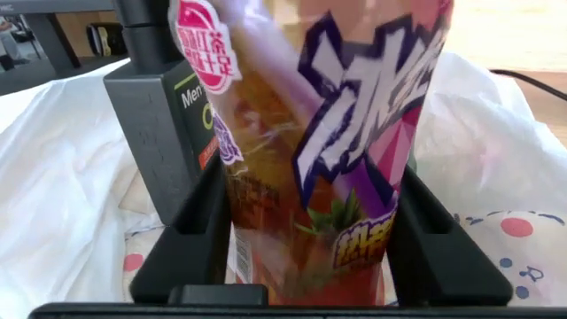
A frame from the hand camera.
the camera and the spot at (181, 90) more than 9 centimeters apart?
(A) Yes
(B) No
A
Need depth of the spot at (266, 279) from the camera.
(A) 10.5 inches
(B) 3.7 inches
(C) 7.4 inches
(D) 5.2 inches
B
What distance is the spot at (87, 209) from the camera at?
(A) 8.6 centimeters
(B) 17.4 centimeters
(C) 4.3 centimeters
B
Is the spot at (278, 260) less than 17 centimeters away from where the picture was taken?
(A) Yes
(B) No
A
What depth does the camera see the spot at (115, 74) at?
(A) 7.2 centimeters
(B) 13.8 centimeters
B
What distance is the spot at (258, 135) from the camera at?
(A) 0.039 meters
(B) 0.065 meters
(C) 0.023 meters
B
